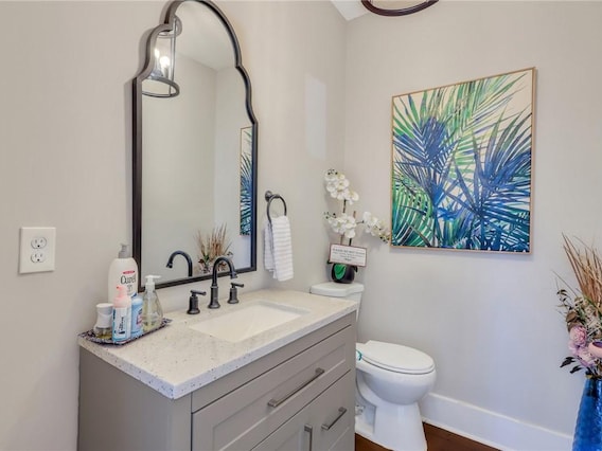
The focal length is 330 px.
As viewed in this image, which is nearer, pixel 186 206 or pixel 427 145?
pixel 186 206

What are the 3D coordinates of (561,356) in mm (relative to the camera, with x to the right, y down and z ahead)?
(1305, 658, 1729)

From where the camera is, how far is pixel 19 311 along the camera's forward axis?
2.79 ft

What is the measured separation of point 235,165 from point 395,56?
1.39m

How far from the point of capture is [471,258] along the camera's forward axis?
1942 mm

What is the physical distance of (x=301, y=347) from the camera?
1102mm

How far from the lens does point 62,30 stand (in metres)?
0.92

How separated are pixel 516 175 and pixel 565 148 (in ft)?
0.76

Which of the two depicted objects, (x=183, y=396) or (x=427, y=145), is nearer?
(x=183, y=396)

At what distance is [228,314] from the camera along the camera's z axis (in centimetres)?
129

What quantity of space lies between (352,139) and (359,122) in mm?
121

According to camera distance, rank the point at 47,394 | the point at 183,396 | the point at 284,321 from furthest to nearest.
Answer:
the point at 284,321, the point at 47,394, the point at 183,396

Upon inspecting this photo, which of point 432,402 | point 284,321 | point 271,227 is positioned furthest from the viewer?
point 432,402

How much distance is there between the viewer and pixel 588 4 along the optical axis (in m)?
1.66

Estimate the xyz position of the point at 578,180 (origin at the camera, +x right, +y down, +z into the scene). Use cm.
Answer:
(135, -22, 168)

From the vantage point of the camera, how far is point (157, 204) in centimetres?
117

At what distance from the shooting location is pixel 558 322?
1737 mm

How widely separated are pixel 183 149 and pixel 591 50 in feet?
6.47

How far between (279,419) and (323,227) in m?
1.31

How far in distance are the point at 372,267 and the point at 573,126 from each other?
1283 millimetres

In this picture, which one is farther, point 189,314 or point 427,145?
point 427,145

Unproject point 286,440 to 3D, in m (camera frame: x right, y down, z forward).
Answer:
(-0.05, 0.67, 1.03)

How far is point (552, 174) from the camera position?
1734mm
